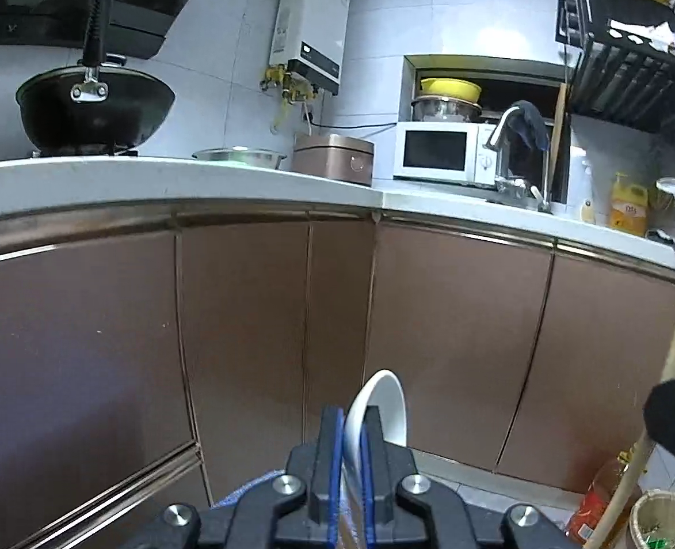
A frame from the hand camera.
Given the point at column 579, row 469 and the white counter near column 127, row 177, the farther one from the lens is the point at column 579, row 469.
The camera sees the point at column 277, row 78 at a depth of 47 in.
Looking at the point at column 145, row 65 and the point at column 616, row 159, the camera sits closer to the point at column 145, row 65.
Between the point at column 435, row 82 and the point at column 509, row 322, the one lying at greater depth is the point at column 435, row 82.
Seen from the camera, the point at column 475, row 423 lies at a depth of 33 in.
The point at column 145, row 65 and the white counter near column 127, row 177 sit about 30 in from each other.
